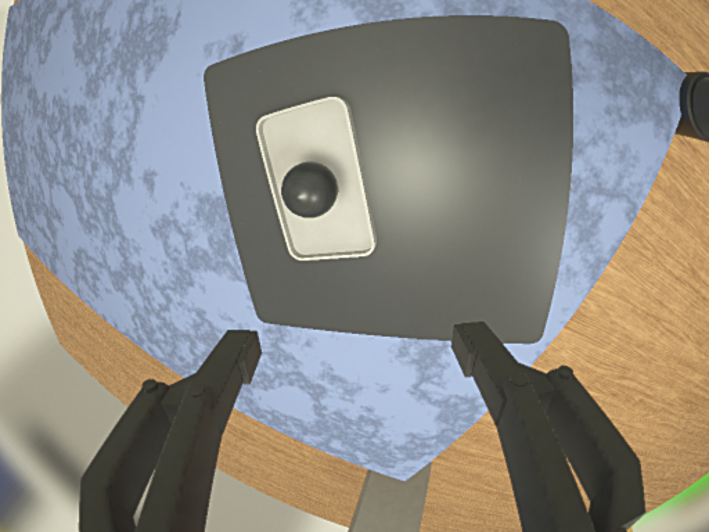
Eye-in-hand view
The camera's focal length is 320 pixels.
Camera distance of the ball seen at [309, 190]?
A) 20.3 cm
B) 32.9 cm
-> B) 32.9 cm
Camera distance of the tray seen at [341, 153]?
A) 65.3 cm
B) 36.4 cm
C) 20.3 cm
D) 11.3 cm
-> B) 36.4 cm
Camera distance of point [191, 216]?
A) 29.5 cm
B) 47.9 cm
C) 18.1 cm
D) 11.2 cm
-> B) 47.9 cm
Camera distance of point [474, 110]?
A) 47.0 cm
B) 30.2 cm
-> B) 30.2 cm
